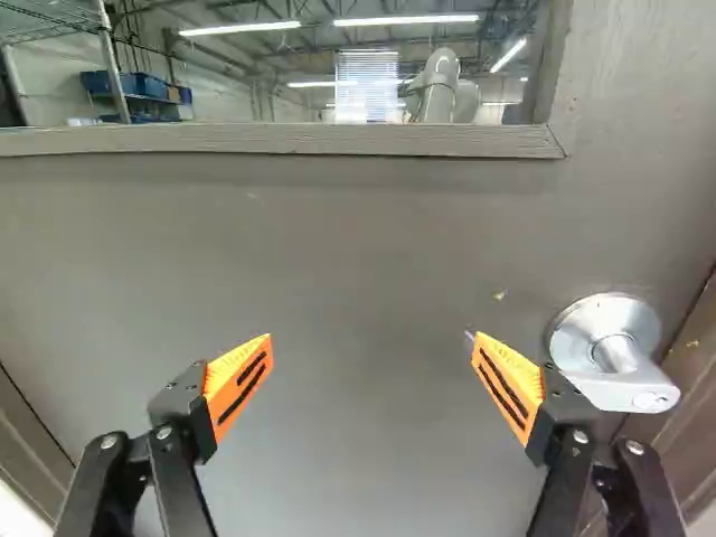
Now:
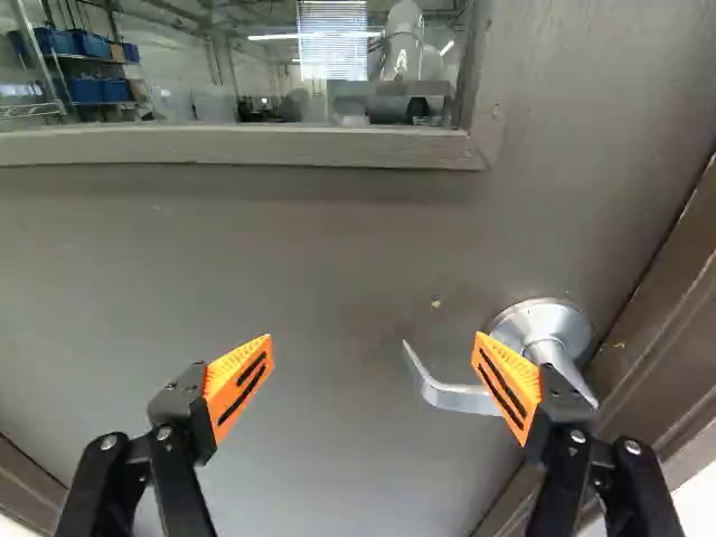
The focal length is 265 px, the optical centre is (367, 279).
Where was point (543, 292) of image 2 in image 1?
[611, 287]
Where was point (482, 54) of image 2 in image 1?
[561, 56]
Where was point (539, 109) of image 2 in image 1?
[612, 104]
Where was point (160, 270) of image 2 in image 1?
[235, 252]
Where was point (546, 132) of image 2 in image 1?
[618, 126]
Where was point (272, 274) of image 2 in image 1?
[340, 260]
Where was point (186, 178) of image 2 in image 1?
[277, 165]
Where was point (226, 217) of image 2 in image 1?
[307, 202]
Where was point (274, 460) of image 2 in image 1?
[308, 468]
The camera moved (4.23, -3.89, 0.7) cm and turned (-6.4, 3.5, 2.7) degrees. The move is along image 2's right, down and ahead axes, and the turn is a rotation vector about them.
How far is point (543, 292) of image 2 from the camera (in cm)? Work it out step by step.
Same point in image 1: (611, 287)
Lens distortion: small
Without the rotation = (611, 287) rotated by (6.4, -3.5, -2.7) degrees = (583, 247)
Disparity in y = 247 - 292 = -45 px
Pixels from centre = 247 - 279 = -32 px
Depth = (focal length · move down - pixels from centre · move ahead) / disparity = (265 · (-3.89) - (-32) · 0.7) / (-45) = (-1030.85 - (-22.4)) / (-45) = -1008.45 / (-45) = 22.4 cm
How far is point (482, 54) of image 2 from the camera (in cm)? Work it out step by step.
Same point in image 1: (561, 56)
Lens distortion: too large to triangulate
Estimated depth ≈ 14.6 cm
